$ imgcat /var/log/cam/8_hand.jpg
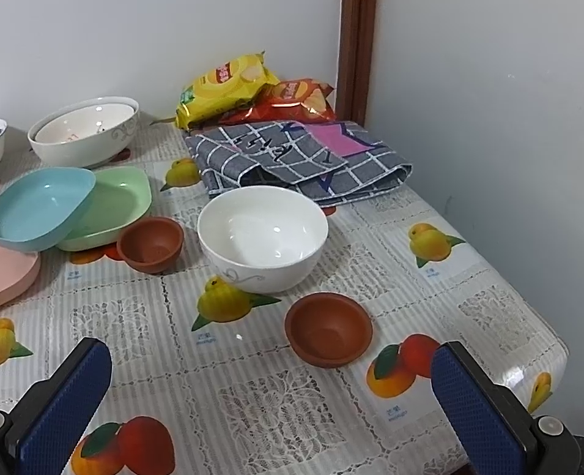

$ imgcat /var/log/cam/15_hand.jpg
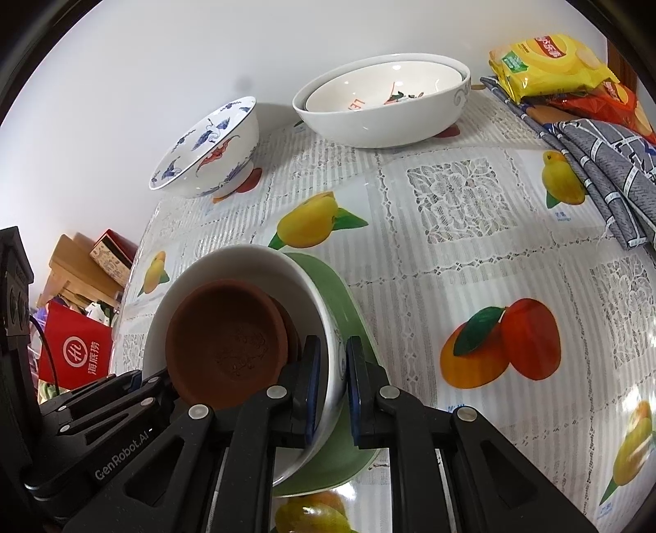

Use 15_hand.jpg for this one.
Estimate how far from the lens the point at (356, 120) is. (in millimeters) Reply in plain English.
175 mm, roughly.
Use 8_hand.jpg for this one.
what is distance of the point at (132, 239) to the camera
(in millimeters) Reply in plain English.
375 mm or so.
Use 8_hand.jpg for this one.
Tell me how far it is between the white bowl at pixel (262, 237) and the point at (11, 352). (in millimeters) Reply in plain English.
Straight line: 287 mm.
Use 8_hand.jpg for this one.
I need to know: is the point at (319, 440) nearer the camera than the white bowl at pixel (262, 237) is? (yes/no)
Yes
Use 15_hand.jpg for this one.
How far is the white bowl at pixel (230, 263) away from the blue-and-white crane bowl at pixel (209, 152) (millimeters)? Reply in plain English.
The distance is about 158 mm.
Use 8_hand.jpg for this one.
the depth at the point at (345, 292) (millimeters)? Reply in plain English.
About 365 mm.
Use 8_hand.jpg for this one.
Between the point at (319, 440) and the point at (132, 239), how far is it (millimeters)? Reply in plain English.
Best guess: 272 mm.
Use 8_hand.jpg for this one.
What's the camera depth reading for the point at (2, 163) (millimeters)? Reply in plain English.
Roughly 541 mm.
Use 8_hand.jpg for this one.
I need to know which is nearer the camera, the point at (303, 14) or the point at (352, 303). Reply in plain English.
The point at (352, 303) sits closer.
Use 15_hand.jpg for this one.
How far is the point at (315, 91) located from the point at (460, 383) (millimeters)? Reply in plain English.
Approximately 331 mm.
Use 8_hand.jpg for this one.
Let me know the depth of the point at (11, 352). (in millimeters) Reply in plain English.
Somewhere near 273 mm.
